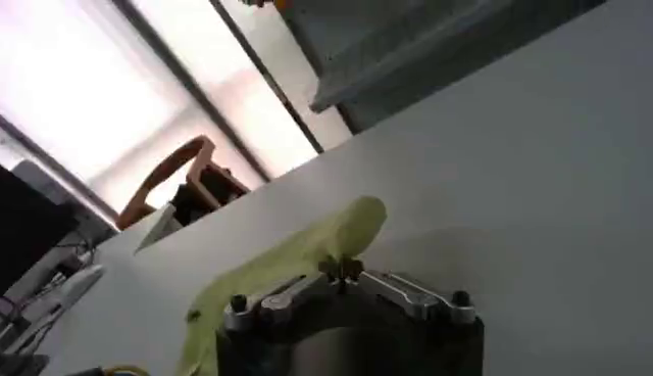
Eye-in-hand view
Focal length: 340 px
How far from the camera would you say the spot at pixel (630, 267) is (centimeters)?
~19 cm
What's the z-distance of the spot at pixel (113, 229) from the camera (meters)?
~2.43 m
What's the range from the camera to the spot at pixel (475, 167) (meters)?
~0.32 m
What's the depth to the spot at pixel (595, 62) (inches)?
~13 in
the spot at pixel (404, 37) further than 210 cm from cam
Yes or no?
no
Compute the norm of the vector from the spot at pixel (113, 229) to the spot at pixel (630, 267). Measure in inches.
~112 in
